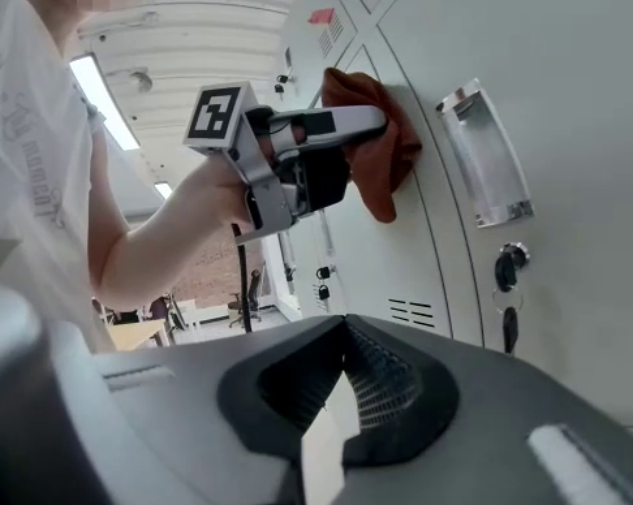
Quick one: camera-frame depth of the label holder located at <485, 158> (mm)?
87 millimetres
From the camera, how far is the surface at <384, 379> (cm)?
7.5 centimetres
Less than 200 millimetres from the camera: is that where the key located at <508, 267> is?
Yes
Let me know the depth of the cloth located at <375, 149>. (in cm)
15.2 centimetres
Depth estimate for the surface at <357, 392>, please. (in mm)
100 millimetres
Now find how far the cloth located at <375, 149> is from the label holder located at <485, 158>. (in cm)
9.1 centimetres
